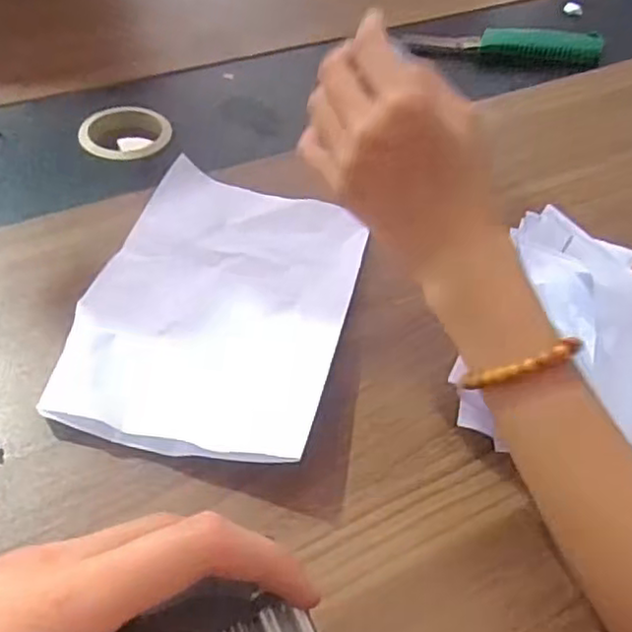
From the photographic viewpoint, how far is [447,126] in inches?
11.47

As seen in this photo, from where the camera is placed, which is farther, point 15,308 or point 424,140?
point 15,308

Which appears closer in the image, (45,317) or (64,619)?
(64,619)

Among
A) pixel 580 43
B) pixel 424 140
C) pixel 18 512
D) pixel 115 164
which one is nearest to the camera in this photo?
pixel 424 140

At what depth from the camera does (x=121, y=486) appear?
1.097ft

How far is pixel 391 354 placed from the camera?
39.6cm

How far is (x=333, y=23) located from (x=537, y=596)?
0.621m

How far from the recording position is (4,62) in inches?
24.14

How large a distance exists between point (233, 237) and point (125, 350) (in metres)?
0.120

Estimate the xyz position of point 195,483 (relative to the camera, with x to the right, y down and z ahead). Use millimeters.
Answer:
(-61, 84, 338)

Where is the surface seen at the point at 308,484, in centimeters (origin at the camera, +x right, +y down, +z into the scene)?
(-0.4, 8.6, 34.2)

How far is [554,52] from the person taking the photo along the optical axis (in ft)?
2.254

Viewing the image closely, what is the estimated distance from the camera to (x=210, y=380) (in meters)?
0.360

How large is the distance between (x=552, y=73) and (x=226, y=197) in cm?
40.4

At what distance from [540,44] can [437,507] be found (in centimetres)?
53.8

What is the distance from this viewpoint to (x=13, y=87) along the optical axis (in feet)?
1.922

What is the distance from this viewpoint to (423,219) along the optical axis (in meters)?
0.294

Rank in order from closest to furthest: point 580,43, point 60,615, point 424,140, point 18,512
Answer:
point 60,615 < point 424,140 < point 18,512 < point 580,43

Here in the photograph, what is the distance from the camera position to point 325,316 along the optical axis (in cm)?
39.9

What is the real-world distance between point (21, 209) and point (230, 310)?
0.190 metres

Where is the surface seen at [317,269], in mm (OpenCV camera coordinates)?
(1, -30, 433)

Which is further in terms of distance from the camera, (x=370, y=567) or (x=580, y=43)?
(x=580, y=43)

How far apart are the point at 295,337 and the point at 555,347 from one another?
156 millimetres
